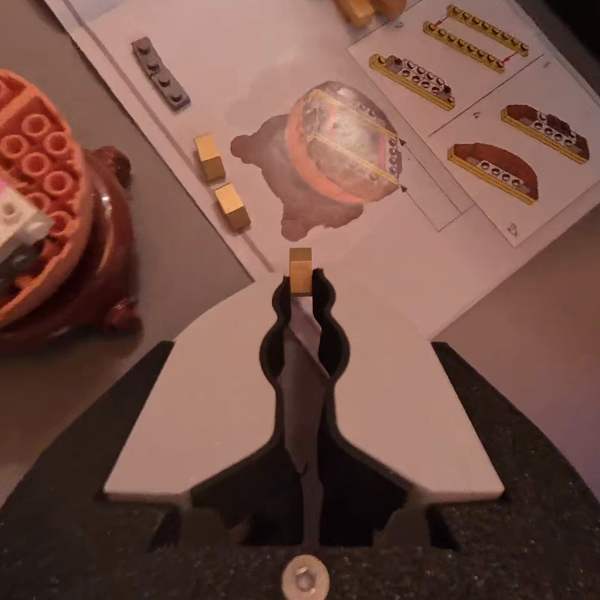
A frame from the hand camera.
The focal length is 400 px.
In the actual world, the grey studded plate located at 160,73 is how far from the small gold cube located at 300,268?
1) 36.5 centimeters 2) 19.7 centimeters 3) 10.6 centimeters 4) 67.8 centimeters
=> 3) 10.6 centimeters
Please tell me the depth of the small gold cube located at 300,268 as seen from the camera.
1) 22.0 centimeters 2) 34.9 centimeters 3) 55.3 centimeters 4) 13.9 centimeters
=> 4) 13.9 centimeters
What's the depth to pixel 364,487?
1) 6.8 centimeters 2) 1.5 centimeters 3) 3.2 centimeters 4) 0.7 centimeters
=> 1) 6.8 centimeters
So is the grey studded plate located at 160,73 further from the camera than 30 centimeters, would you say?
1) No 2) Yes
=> 1) No
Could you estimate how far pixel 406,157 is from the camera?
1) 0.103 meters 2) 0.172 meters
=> 2) 0.172 meters
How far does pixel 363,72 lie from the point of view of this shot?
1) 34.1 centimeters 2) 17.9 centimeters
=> 2) 17.9 centimeters
